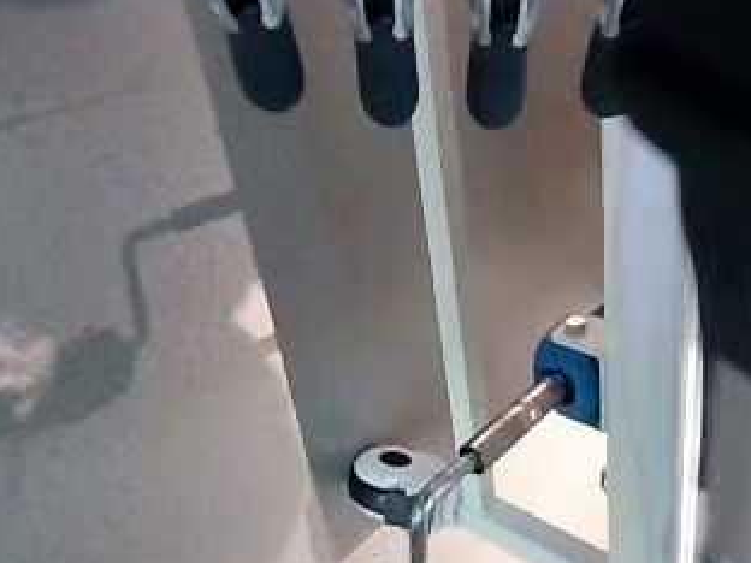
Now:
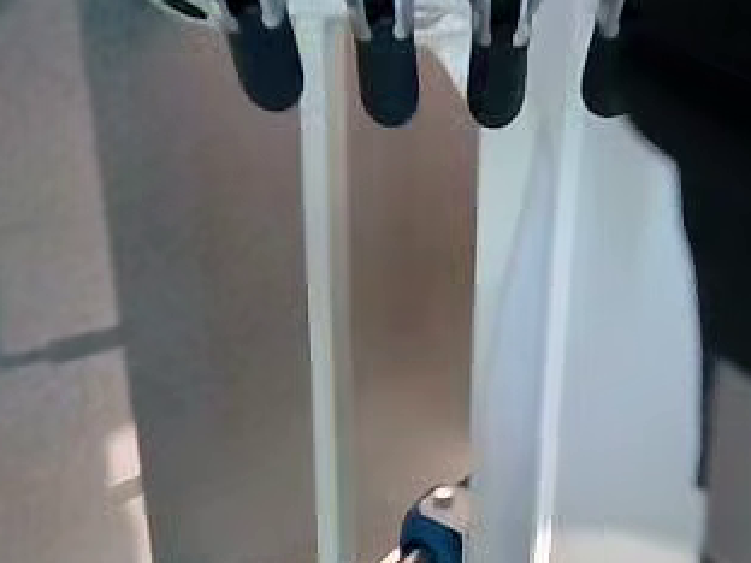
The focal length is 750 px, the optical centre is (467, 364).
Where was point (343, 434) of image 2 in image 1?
[463, 275]
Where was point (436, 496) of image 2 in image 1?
[569, 324]
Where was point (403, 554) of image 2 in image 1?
[536, 381]
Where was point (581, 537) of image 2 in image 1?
hidden
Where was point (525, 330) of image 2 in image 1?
hidden
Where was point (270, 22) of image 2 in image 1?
on the gripper
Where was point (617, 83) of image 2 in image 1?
on the gripper
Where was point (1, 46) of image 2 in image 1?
out of view
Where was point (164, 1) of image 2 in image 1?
out of view
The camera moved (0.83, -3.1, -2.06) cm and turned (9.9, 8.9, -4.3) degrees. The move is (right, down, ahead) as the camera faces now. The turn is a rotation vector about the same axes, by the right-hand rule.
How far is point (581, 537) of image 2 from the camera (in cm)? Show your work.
Same point in image 1: hidden, so can't triangulate
Depth ≈ 36.9 cm
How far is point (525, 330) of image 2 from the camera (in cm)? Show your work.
Same point in image 1: hidden, so can't triangulate
Depth ≈ 37.3 cm
